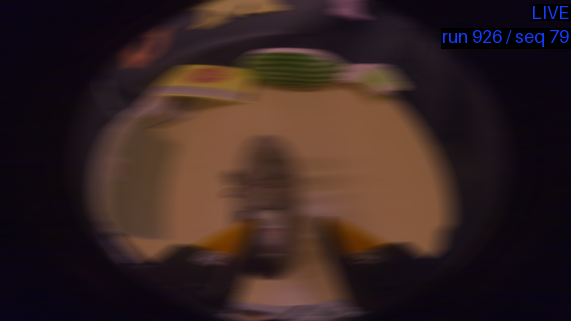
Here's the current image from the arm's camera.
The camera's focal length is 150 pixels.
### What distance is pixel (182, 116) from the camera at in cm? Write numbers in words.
Thirty-four centimetres.

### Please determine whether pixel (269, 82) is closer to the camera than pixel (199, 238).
No.

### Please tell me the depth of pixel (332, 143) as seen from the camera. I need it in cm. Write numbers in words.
Twenty-eight centimetres.

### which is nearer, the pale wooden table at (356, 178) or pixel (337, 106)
The pale wooden table at (356, 178).

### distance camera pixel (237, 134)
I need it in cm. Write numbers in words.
Thirty centimetres.

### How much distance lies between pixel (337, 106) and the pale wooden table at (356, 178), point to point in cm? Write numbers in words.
Twenty-three centimetres.

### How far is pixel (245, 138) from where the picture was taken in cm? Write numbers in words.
Twenty-nine centimetres.

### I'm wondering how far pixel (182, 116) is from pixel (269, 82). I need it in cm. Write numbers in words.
Twenty-nine centimetres.

